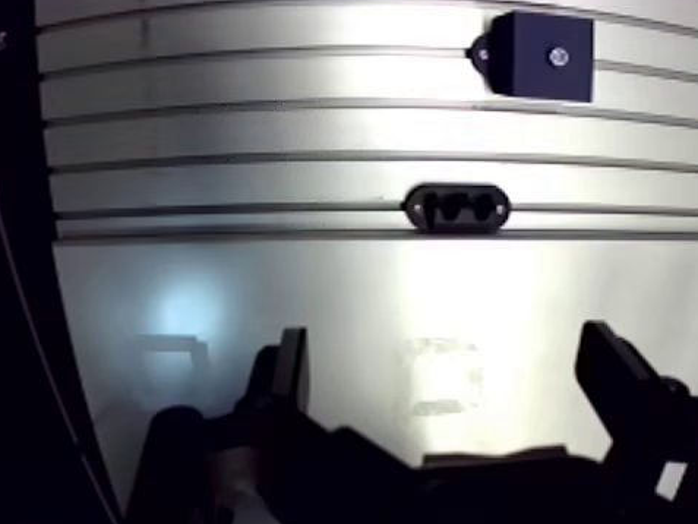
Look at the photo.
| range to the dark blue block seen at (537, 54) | 42.7 centimetres |
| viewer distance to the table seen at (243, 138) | 52.0 centimetres |
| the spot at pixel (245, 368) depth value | 58.9 centimetres |
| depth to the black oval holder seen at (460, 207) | 52.9 centimetres |
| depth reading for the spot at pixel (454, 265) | 55.4 centimetres |
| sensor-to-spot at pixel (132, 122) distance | 51.2 centimetres |
